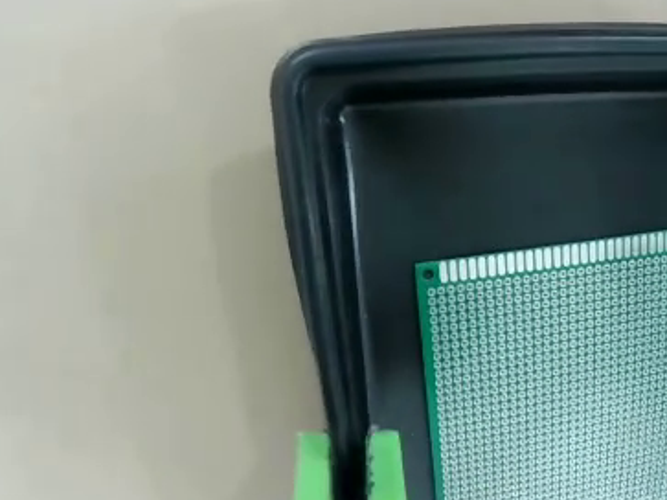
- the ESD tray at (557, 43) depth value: 0.118 m
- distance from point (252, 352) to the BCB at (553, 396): 0.079 m
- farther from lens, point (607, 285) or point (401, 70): point (607, 285)
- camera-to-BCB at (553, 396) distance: 0.161 m
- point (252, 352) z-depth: 0.169 m
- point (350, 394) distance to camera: 0.137 m
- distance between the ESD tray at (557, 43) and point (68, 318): 0.135 m
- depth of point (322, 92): 0.123 m
